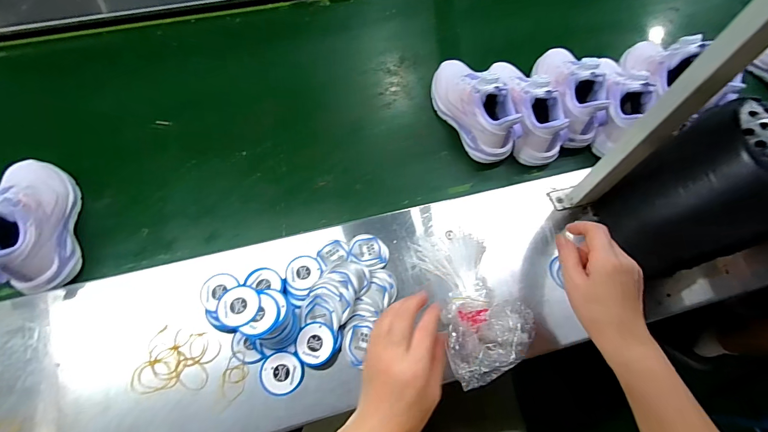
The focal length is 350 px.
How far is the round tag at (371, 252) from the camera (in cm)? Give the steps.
Edges: (348, 252), (389, 252)
Real size ≈ 5.7 cm
Size in pixels = 389 − 348 = 41 px
Distance = focal length × real size / size in pixels = 350 × 5.7 / 41 = 48.7 cm
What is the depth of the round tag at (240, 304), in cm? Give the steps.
Edges: (217, 307), (259, 307)
Real size ≈ 4.9 cm
Size in pixels = 259 − 217 = 42 px
Distance = focal length × real size / size in pixels = 350 × 4.9 / 42 = 40.8 cm
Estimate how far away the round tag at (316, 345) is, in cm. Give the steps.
Edges: (315, 322), (315, 368)
Real size ≈ 5.6 cm
Size in pixels = 368 − 322 = 46 px
Distance = focal length × real size / size in pixels = 350 × 5.6 / 46 = 42.6 cm
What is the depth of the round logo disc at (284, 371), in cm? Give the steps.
Edges: (258, 373), (304, 373)
Real size ≈ 5.5 cm
Size in pixels = 304 − 258 = 46 px
Distance = focal length × real size / size in pixels = 350 × 5.5 / 46 = 41.8 cm
